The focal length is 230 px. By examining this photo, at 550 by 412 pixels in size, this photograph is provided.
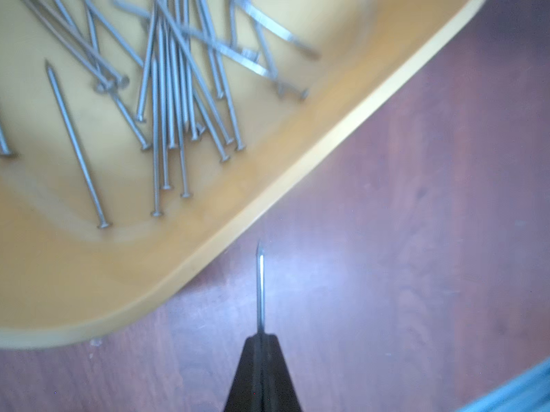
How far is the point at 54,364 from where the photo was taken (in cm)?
11.6

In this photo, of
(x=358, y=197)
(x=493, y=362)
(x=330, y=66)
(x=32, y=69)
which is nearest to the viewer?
(x=32, y=69)

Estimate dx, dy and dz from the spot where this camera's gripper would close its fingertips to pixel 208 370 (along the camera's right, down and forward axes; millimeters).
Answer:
(-38, 46, 49)

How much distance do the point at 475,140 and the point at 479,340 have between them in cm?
17.0

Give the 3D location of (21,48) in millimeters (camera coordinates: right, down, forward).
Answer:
(-111, -65, 97)

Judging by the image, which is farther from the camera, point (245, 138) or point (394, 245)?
point (394, 245)

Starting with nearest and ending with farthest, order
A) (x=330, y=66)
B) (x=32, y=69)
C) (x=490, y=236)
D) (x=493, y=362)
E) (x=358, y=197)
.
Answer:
(x=32, y=69) < (x=330, y=66) < (x=358, y=197) < (x=490, y=236) < (x=493, y=362)

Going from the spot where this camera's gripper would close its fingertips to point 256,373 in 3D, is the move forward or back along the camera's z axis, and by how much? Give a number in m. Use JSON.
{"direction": "back", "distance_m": 0.024}

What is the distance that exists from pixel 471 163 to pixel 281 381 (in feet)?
0.697

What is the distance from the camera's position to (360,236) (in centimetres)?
16.8

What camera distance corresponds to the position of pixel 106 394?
0.126m

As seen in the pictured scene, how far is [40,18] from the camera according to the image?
0.098m

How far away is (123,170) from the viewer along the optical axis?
4.48 inches

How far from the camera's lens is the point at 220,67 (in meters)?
0.123

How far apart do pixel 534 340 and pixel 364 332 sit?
20.8 cm

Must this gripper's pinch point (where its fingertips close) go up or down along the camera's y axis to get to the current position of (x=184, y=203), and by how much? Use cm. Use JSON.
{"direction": "up", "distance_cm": 5.4}

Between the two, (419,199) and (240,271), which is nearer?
(240,271)

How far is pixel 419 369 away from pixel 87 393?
24.5 centimetres

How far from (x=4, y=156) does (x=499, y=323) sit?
37.7 centimetres

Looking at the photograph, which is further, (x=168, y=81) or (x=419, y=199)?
(x=419, y=199)

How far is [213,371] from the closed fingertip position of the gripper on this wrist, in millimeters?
77

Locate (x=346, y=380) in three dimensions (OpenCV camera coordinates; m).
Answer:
(0.055, 0.127, 0.179)

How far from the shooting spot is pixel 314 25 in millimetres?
138

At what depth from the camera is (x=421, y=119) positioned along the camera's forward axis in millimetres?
173

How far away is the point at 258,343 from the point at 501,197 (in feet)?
0.781

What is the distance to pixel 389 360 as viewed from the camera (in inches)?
7.47

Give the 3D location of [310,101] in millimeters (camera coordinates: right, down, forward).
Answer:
(20, -58, 140)
